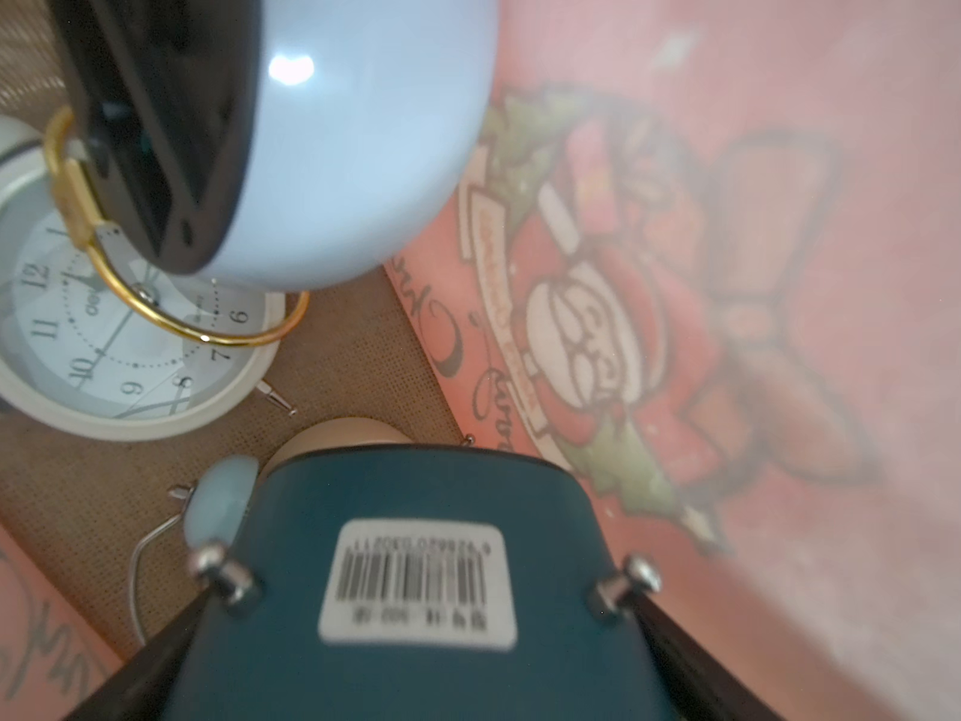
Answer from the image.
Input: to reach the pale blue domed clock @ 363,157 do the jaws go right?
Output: no
